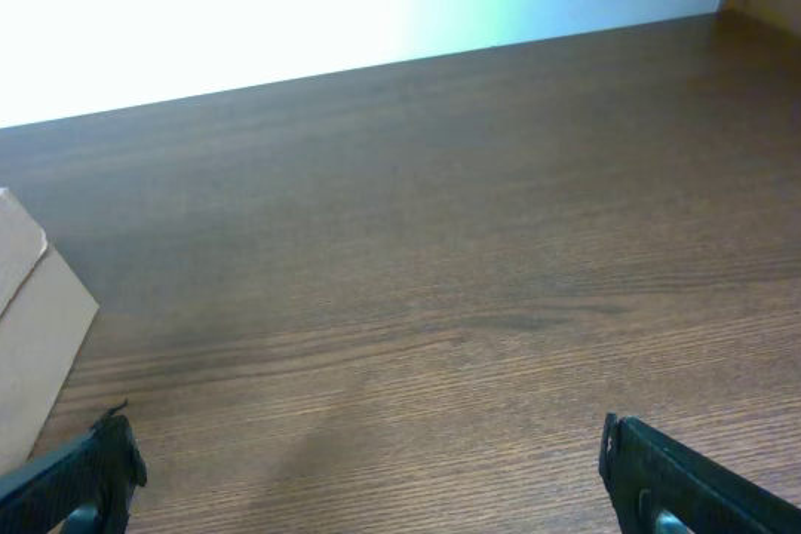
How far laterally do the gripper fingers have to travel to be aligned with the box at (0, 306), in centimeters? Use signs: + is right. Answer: -19.1
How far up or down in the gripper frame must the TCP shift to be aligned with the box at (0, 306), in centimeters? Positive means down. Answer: 4.9
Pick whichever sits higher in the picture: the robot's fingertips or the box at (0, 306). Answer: the box at (0, 306)
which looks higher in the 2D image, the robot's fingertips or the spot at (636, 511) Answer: the robot's fingertips
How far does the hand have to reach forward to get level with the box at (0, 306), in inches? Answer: 5.5
